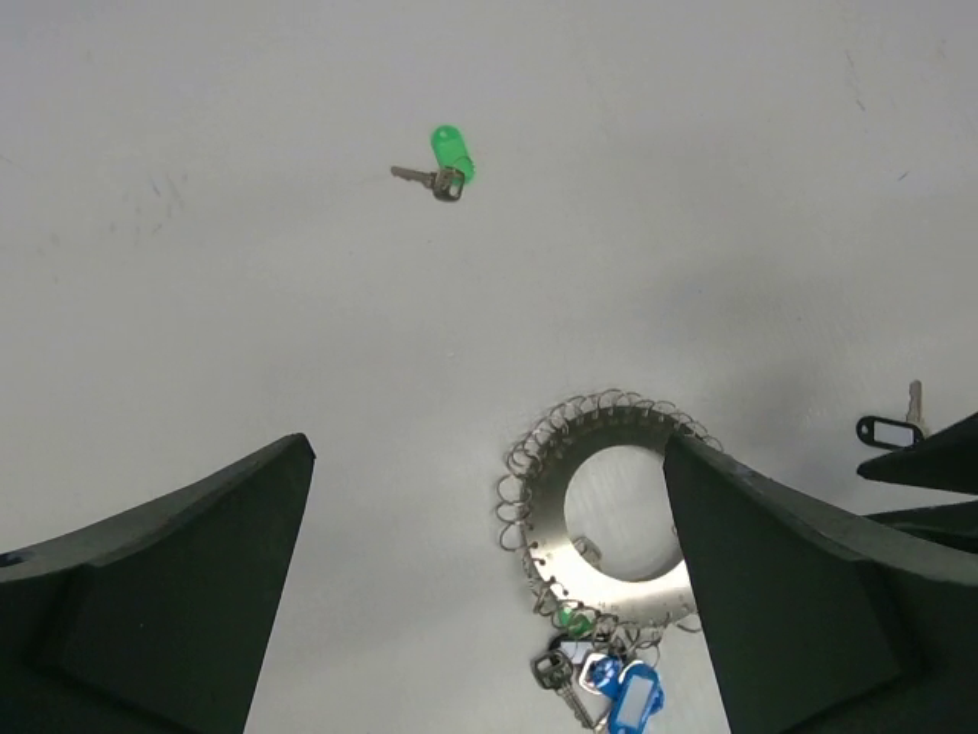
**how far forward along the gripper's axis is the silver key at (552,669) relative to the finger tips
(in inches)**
0.4

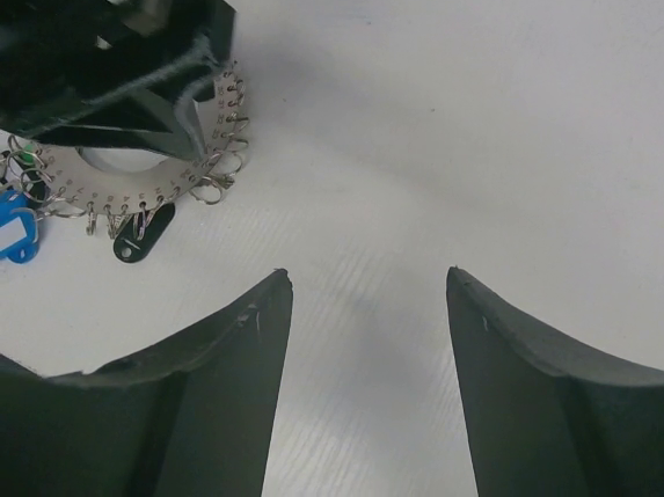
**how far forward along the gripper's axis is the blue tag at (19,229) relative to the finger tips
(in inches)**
3.9

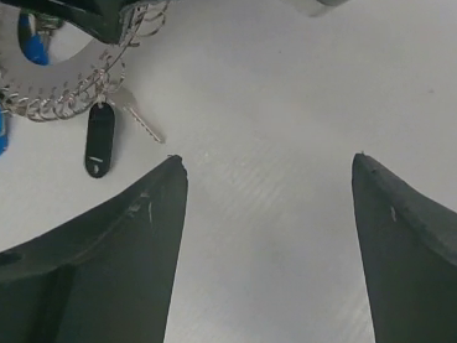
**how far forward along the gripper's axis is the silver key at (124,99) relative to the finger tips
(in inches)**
4.8

